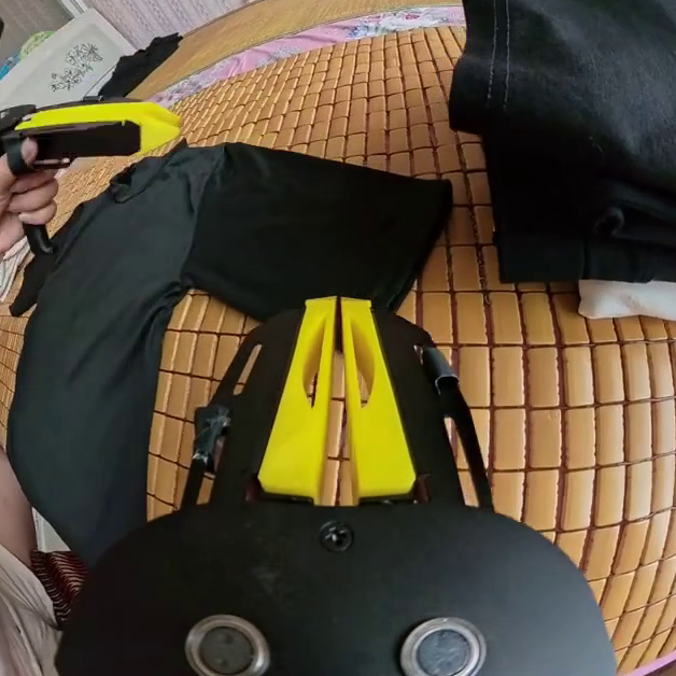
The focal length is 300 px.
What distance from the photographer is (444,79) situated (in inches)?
10.45

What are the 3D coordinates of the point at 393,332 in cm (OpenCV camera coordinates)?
(1.8, -0.2, 9.8)

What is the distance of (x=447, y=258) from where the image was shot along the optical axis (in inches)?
8.09

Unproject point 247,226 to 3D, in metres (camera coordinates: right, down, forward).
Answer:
(-0.089, -0.106, 0.272)

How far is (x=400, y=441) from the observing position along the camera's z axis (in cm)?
6.9

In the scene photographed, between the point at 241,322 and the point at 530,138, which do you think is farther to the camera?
the point at 241,322

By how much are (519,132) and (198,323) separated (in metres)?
0.26

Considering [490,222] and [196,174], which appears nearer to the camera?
[490,222]

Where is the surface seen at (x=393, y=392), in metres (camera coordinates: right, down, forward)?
(0.015, 0.015, 0.080)

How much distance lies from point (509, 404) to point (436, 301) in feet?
0.27

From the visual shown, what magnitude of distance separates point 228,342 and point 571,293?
259mm

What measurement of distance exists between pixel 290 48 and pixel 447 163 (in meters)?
0.49

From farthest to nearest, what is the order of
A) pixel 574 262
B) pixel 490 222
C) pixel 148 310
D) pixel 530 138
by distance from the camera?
pixel 148 310, pixel 490 222, pixel 574 262, pixel 530 138

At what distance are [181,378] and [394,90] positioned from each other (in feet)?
1.27

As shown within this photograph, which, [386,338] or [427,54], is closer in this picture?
[386,338]

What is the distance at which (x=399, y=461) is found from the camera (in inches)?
2.59

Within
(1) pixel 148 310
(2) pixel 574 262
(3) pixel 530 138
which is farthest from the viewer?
(1) pixel 148 310

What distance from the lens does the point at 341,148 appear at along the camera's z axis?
27.2 cm

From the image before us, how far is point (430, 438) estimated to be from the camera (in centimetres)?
6.9

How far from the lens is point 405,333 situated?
3.85 inches

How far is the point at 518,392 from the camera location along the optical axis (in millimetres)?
167

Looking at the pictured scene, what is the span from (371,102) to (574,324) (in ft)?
1.03

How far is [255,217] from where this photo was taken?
0.27m
